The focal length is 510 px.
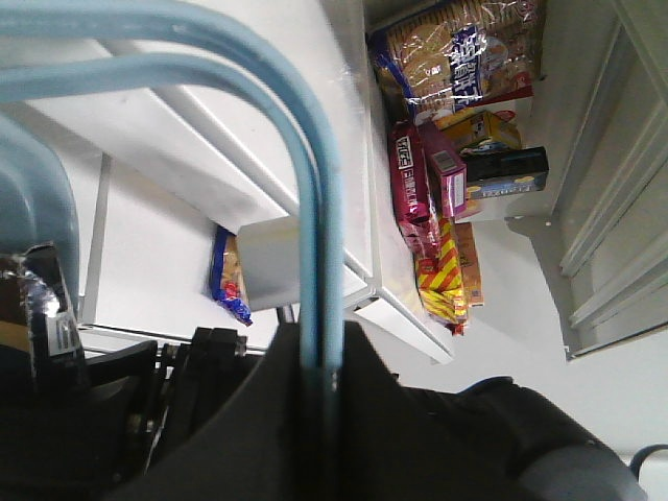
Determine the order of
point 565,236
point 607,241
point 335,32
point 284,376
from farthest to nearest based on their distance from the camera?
1. point 565,236
2. point 607,241
3. point 335,32
4. point 284,376

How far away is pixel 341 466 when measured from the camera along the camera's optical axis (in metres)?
0.092

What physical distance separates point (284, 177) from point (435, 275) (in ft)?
1.542

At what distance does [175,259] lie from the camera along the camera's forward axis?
28.10 inches

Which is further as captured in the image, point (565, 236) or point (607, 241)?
point (565, 236)

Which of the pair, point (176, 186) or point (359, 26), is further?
point (359, 26)

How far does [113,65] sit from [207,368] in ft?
0.418

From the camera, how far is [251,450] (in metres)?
0.070

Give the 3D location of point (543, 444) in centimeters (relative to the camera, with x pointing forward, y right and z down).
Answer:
(21.4, 9.0, 8.8)

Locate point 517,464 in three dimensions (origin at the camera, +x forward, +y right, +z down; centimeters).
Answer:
(20.7, 7.7, 9.3)

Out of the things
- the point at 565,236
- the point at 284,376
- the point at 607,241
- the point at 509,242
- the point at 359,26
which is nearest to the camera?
the point at 284,376

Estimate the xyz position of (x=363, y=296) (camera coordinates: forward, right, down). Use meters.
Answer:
(0.464, 0.036, 0.060)

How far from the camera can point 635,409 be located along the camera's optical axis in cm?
126.8

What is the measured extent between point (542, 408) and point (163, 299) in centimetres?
53.2

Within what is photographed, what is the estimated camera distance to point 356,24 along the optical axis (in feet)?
1.894

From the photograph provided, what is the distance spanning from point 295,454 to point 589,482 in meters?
0.180

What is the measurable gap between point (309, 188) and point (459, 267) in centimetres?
66.1

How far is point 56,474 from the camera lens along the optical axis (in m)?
0.183

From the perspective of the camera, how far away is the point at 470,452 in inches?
2.57

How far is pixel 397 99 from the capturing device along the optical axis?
2.021 ft

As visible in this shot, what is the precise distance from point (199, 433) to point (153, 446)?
0.136 metres

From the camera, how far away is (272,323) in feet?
3.374

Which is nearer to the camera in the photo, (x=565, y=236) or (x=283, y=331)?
(x=283, y=331)
